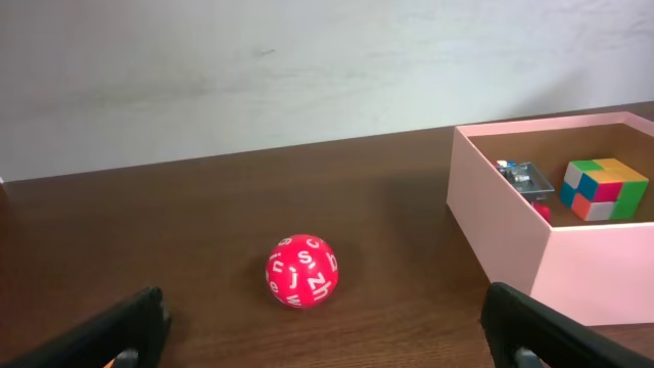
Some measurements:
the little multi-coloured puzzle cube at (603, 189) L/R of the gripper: Right
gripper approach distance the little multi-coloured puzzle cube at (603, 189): 23.5 centimetres
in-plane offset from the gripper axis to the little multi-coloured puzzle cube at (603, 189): Right: 28.6 centimetres, then down: 8.2 centimetres
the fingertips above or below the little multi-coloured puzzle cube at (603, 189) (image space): Below
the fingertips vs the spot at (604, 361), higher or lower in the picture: Higher
